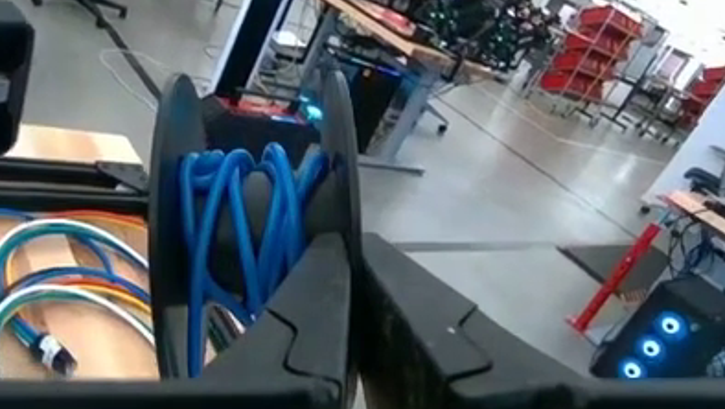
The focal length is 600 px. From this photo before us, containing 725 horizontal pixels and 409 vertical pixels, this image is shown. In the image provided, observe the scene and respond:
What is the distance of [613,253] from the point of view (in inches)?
160.58

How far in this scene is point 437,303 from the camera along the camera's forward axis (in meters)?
0.078

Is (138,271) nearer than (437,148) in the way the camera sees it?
Yes

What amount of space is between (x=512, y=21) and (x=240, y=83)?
186.7cm

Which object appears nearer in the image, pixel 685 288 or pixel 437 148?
pixel 685 288

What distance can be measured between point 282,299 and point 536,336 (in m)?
2.743

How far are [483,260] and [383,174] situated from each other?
2.525 feet

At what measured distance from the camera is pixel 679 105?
19.739 feet

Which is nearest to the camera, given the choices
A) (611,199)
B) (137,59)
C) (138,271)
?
(138,271)

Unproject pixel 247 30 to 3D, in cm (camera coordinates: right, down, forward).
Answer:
(-45.8, -68.9, 226.9)

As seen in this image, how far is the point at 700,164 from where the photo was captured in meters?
5.026

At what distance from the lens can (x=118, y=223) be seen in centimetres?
60.9

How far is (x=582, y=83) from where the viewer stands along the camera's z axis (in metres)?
6.164

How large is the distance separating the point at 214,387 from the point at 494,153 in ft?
15.996

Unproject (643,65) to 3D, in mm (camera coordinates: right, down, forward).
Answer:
(2673, -1351, 5962)

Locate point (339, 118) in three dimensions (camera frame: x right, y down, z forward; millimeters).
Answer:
(-5, -17, 115)

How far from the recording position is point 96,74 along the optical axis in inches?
109.62

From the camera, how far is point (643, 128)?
6.166 m

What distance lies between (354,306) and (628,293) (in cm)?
353.3

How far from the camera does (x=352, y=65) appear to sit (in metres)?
3.327

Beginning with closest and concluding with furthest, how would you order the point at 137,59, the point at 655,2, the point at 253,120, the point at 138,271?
the point at 138,271 < the point at 253,120 < the point at 137,59 < the point at 655,2

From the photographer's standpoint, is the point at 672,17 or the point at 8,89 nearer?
the point at 8,89

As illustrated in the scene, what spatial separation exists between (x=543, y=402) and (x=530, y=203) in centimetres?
427.1
